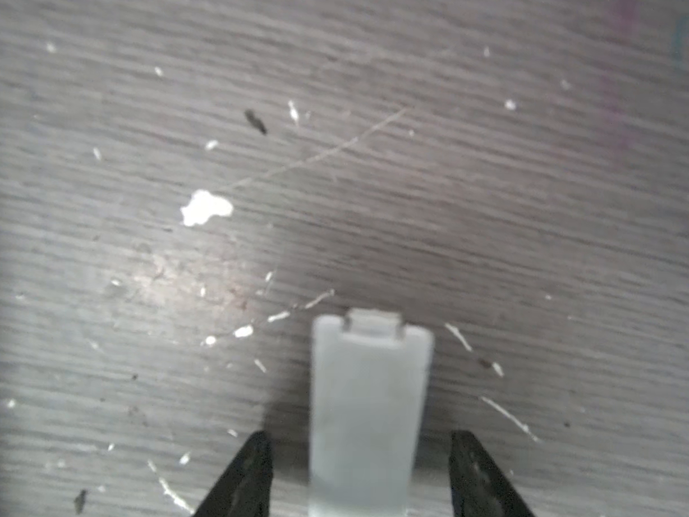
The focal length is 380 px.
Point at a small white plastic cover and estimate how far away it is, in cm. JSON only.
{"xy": [363, 442], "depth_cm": 9.4}
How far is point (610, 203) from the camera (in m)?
0.084
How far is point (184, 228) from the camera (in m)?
0.083
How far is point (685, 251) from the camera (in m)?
0.088
